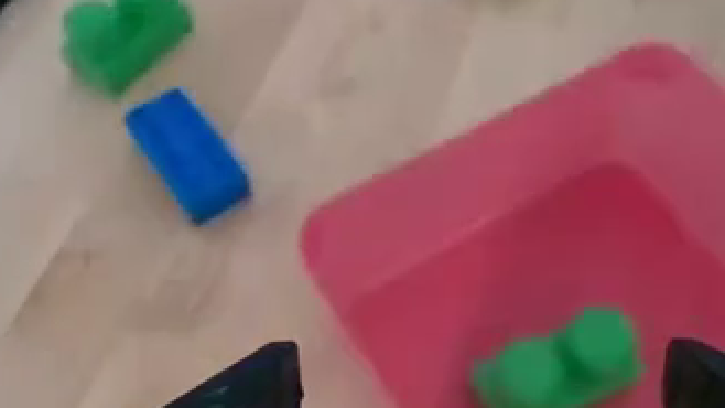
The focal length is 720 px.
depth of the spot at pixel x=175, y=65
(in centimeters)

Maybe 39.4 centimetres.

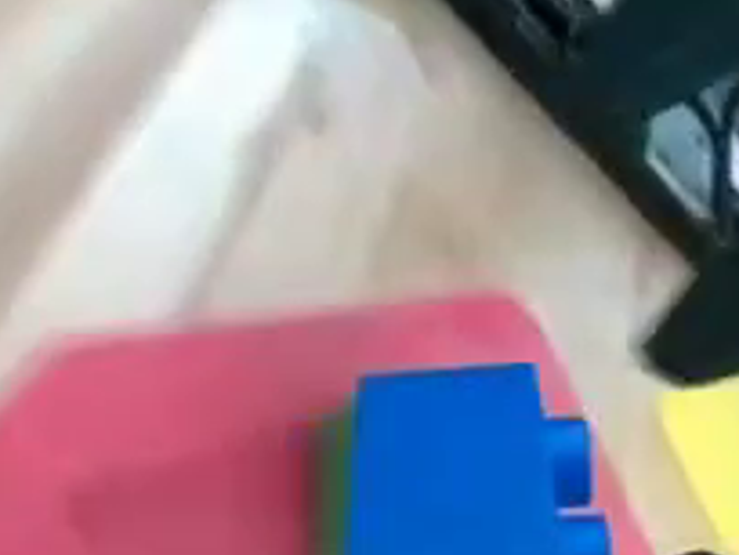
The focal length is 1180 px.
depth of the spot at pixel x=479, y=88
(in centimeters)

Maybe 58.0 centimetres.

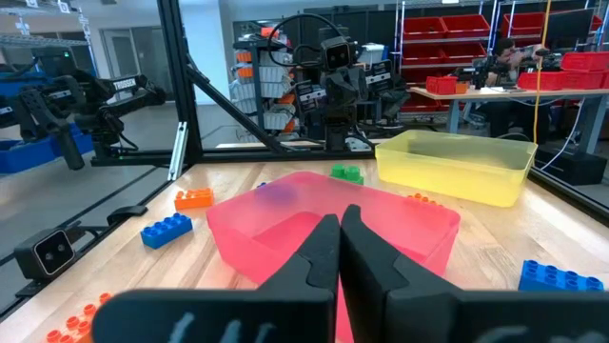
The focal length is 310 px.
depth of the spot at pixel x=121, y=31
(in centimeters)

Maybe 400.9 centimetres.

